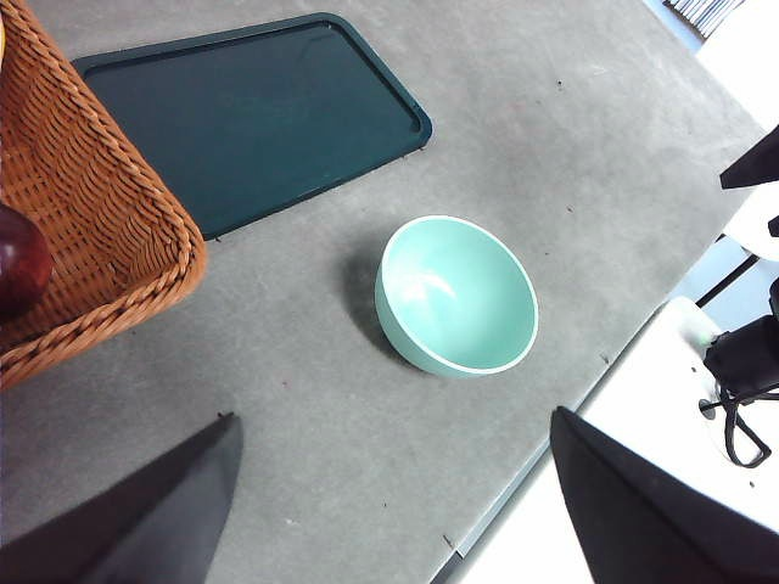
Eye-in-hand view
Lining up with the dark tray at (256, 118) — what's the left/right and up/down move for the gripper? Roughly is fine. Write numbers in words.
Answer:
eleven centimetres to the left; five centimetres up
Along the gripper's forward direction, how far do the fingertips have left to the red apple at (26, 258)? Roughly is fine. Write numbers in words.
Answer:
fifteen centimetres
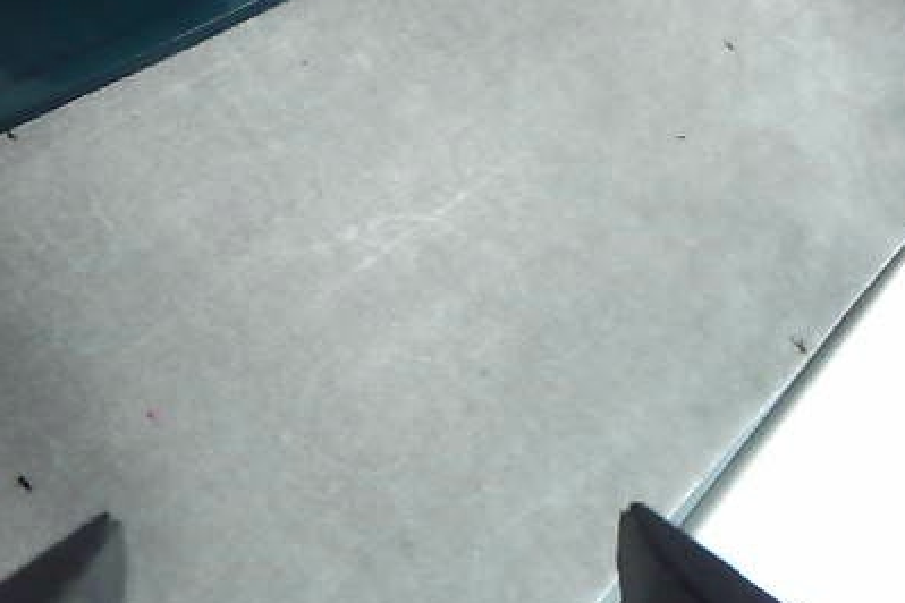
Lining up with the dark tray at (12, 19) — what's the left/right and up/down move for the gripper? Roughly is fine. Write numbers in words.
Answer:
thirteen centimetres to the left; three centimetres up
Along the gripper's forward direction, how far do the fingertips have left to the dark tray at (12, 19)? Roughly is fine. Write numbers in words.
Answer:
twenty-seven centimetres
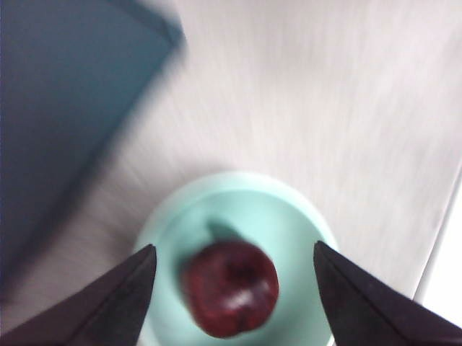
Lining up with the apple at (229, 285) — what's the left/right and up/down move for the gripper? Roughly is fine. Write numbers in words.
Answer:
zero centimetres to the left; five centimetres down
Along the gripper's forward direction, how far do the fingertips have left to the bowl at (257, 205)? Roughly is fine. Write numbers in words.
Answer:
twelve centimetres
